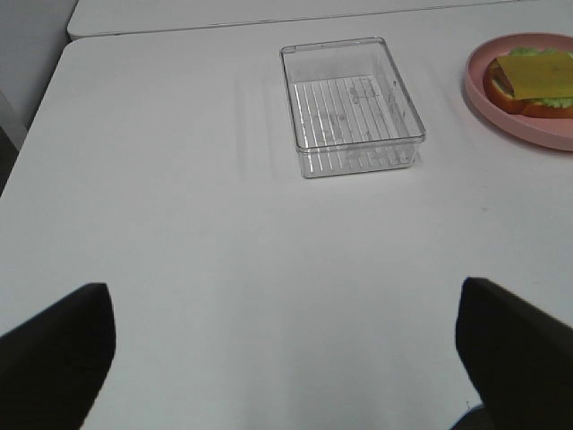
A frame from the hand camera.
**Using depth, how far is point (x=384, y=336) from point (x=445, y=47) (inches)? A rough figure will do. Answer in a sentence.**
As the crow flies, point (x=384, y=336) to point (x=445, y=47) is 18 inches.

**Where in the image do you see the plate, and how far from the camera (in inches)? Answer "N/A" if you can't see it.**
(x=528, y=125), 19 inches

**Where in the image can you see any tray? Answer "N/A" if you can't see it.**
(x=354, y=107)

**Give me the depth of point (x=474, y=82). Answer in inches. A rough figure will do. Answer in a sentence.**
The range from the camera to point (x=474, y=82) is 22 inches.

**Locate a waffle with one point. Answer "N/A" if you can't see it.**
N/A

